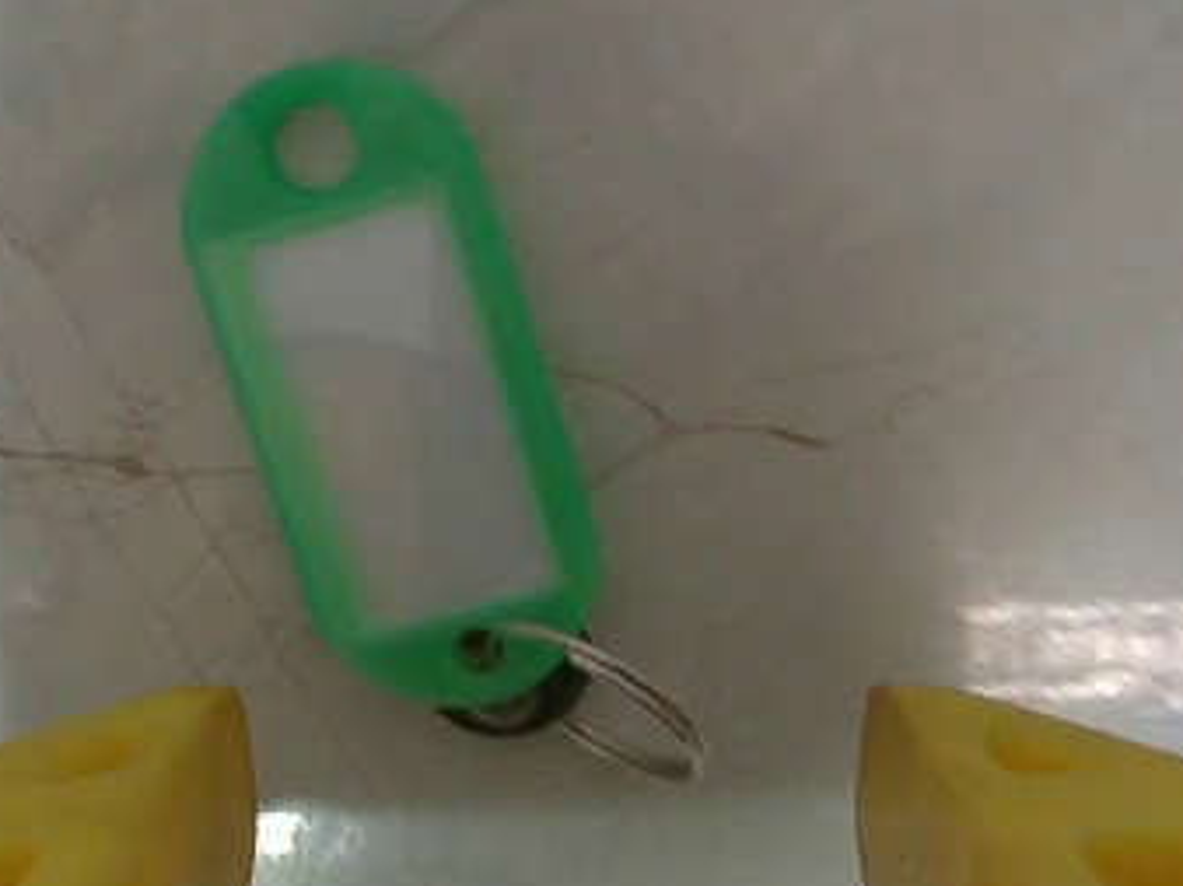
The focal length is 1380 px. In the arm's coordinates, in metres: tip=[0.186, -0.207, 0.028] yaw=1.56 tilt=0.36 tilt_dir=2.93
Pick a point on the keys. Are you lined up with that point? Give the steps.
Keys: at (390, 418)
Spot straight below the gripper: (543, 693)
Offset right in the image ~ -0.011 m
Offset up in the image ~ 0.021 m
Image right, in the arm's axes = (cos(yaw), sin(yaw)) = (cos(1.56), sin(1.56)) = (0.011, 1.000)
Image up, in the arm's axes = (-sin(yaw), cos(yaw)) = (-1.000, 0.011)
Move = offset right * image right + offset up * image up = -0.011 * (0.011, 1.000) + 0.021 * (-1.000, 0.011) = (-0.021, -0.011) m
New position = tip + move = (0.186, -0.207) + (-0.021, -0.011) = (0.165, -0.218) m
Distance to move = sqrt((-0.021)**2 + (-0.011)**2) = 0.024 m
Lined up (within 0.02 m)? 0.024 >= 0.02, so no
